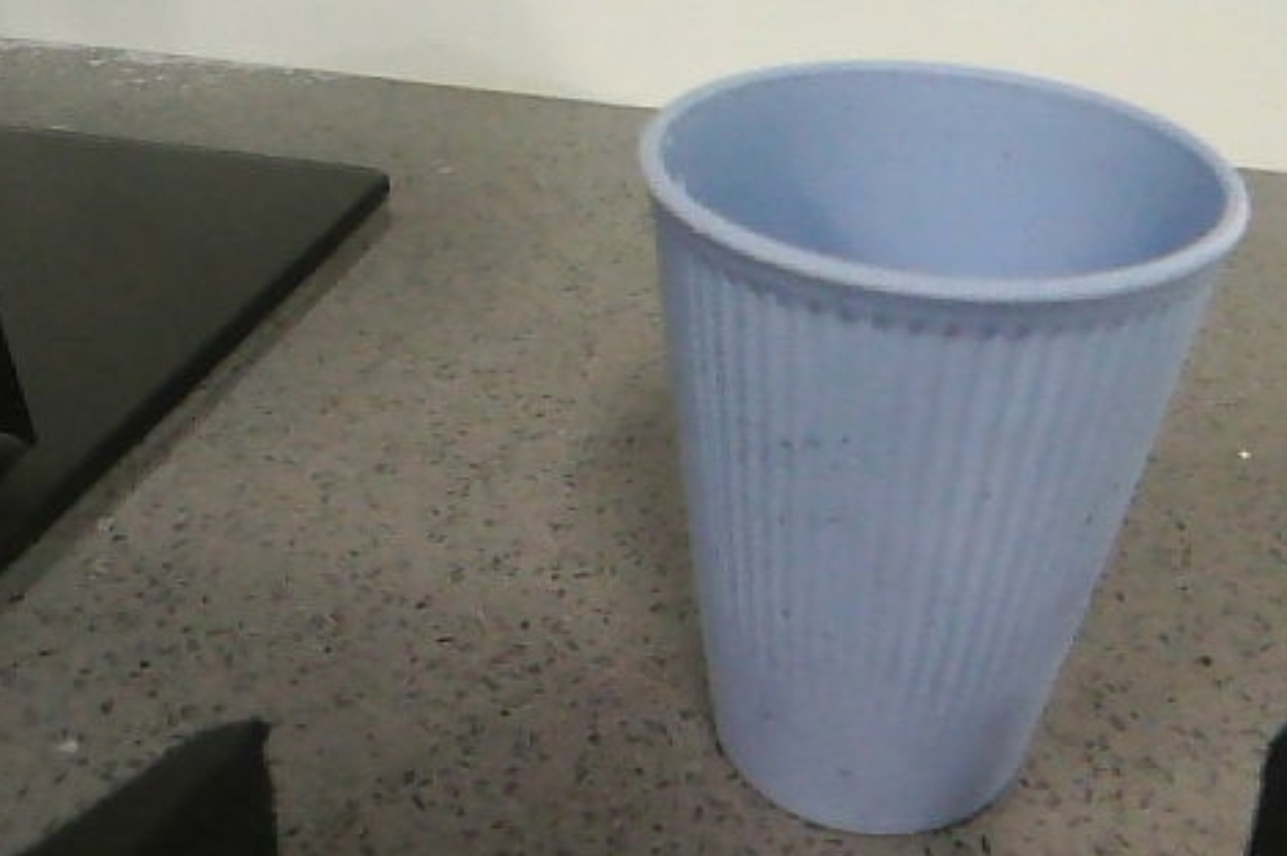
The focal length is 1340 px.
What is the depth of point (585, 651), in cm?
25.4
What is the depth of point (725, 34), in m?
0.484
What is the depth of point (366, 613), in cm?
25.9
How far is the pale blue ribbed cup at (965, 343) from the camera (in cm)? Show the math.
Physical size ≈ 11.6 cm
Edge pixels: (929, 63), (1020, 767)
Apparent size = √((1020 - 929)² + (767 - 63)²) = 710 px
Distance = focal length · physical size / apparent size = 1340 · 11.6 / 710 = 21.9 cm
